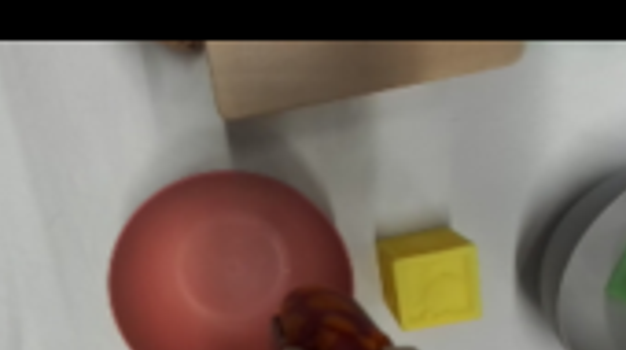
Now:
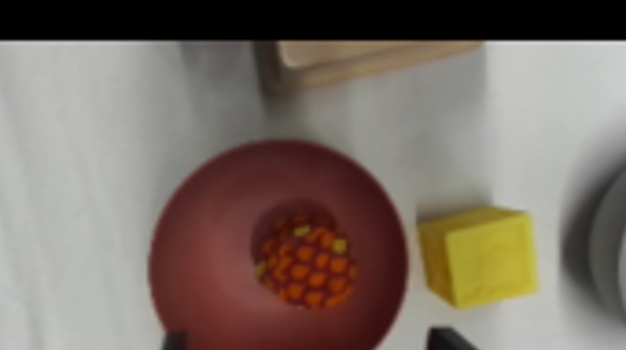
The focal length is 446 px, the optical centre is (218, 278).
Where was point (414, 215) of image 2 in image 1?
[372, 234]
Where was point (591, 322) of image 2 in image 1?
[542, 341]
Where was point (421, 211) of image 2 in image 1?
[380, 231]
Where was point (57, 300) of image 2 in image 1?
[32, 301]
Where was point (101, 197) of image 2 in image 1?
[70, 207]
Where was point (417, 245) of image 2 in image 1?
[374, 262]
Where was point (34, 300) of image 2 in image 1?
[12, 300]
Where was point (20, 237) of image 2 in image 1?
out of view
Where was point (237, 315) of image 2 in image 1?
[199, 322]
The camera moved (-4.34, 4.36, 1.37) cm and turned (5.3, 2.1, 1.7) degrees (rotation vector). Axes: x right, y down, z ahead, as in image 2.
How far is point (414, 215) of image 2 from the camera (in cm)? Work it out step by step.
Same point in image 1: (372, 234)
Lens distortion: small
Corrected for the turn = (372, 234) rotated by (-5.3, -2.1, -1.7) degrees = (352, 271)
Disparity in x = 352 − 414 = -62 px
Pixels from centre = 352 − 218 = 134 px
Depth = (focal length × move right − pixels from centre × move ahead) ÷ disparity = (446 × (-4.34) − 134 × 1.37) ÷ (-62) = (-1935.64 − 183.58) ÷ (-62) = -2119.22 ÷ (-62) = 34.2 cm
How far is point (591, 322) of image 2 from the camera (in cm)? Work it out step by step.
Same point in image 1: (542, 341)
Lens distortion: small
Corrected for the turn = (542, 341) rotated by (-5.3, -2.1, -1.7) degrees = (525, 372)
Disparity in x = 525 − 591 = -66 px
Pixels from centre = 525 − 218 = 307 px
Depth = (focal length × move right − pixels from centre × move ahead) ÷ disparity = (446 × (-4.34) − 307 × 1.37) ÷ (-66) = (-1935.64 − 420.59) ÷ (-66) = -2356.23 ÷ (-66) = 35.7 cm
